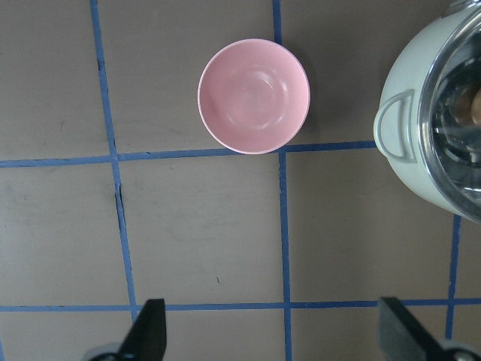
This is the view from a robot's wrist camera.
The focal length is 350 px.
Question: teleop check: sideways distance from claw to the pot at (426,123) in cm? No need to be exact. Answer in a sentence.
Answer: The left/right gap between the gripper fingers and the pot measures 17 cm right.

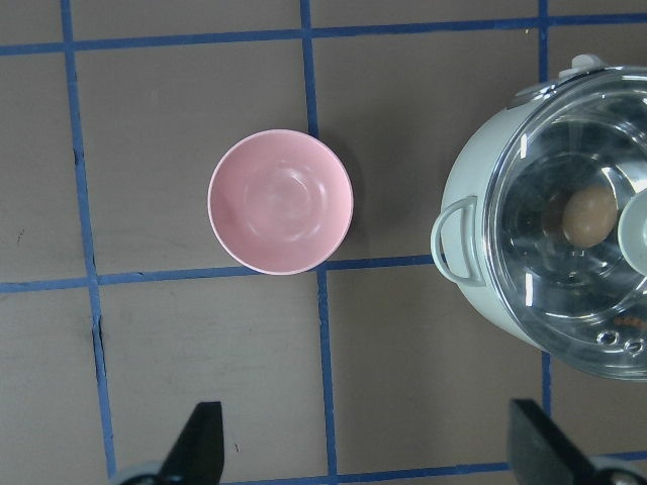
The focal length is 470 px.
Question: teleop check: sideways distance from claw to the lid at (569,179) in cm? No need to be exact. Answer in a sentence.
Answer: The left/right gap between the gripper fingers and the lid measures 22 cm right.

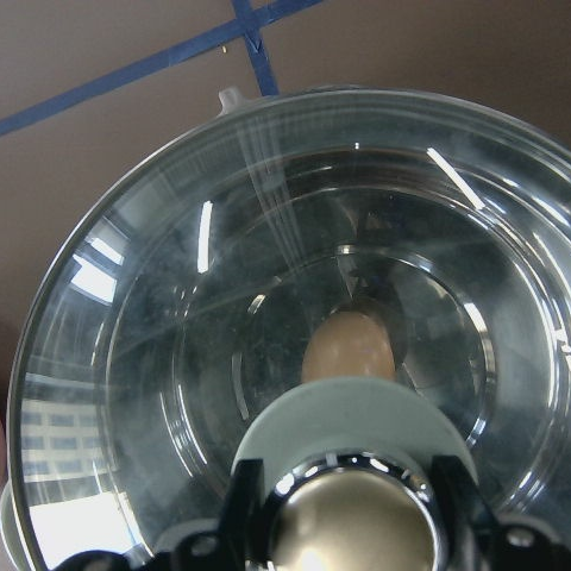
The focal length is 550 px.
Question: teleop check: sideways distance from claw to the lid in cm? No need to be exact. Answer in a sentence.
Answer: The left/right gap between the gripper fingers and the lid measures 9 cm right.

